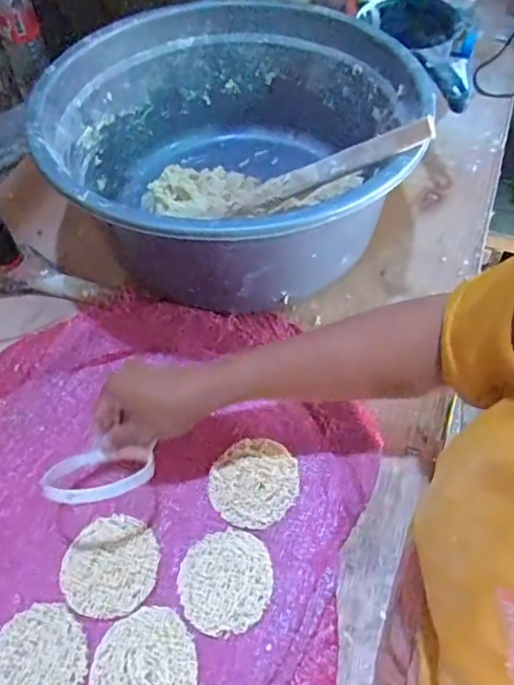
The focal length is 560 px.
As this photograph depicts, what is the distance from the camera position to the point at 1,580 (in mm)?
485

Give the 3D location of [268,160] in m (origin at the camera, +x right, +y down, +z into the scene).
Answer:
(0.018, -0.267, 0.809)

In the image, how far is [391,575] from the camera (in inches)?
19.02

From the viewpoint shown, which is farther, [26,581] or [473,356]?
[26,581]

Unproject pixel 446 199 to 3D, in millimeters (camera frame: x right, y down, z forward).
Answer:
(250, -190, 729)

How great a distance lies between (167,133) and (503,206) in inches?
28.92

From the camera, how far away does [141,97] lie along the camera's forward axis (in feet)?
2.420

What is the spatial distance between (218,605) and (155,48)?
648 millimetres

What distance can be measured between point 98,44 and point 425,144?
0.410m

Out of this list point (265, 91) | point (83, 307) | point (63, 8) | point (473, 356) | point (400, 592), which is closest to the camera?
point (473, 356)

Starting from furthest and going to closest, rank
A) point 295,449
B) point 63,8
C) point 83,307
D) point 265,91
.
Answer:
point 63,8 → point 265,91 → point 83,307 → point 295,449

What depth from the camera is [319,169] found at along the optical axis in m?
0.562

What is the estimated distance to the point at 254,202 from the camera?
24.33 inches

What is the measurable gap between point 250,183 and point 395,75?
217 mm

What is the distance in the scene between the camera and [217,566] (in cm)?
47.9

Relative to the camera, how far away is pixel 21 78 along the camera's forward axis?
997mm

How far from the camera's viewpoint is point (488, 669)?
268 mm

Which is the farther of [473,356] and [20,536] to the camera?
[20,536]

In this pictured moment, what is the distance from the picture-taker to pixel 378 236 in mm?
697

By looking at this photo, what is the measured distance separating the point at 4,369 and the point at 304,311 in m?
0.332

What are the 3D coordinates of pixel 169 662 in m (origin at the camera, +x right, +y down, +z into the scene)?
(-0.067, 0.245, 0.440)

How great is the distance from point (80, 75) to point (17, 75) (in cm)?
43.0

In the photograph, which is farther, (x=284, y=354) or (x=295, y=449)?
(x=295, y=449)
